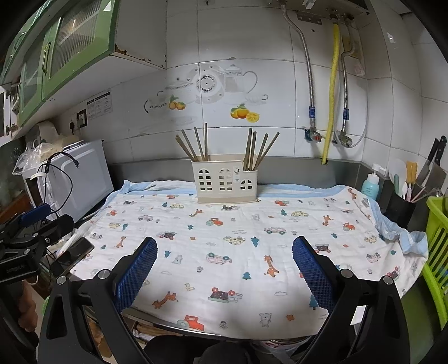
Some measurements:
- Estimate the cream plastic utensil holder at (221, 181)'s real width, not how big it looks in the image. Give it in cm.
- 18.7 cm
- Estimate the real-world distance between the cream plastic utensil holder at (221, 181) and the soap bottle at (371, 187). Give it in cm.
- 50.7 cm
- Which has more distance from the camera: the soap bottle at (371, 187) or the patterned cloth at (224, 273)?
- the soap bottle
